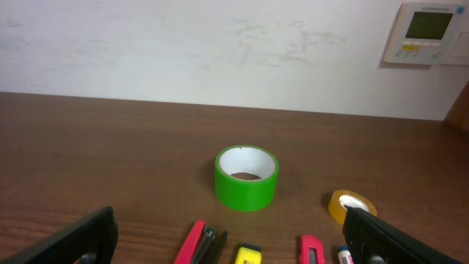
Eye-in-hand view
Moving straight along its axis, the tool tip reaches the level of the green tape roll at (245,194) after 17.1 cm.
The horizontal offset in the image from the tool tip to the green tape roll at (245,194) is 1.5 cm right.
Centering the tool tip on the yellow tape roll at (346,197) calls for a sideways translation of 15.6 cm right.
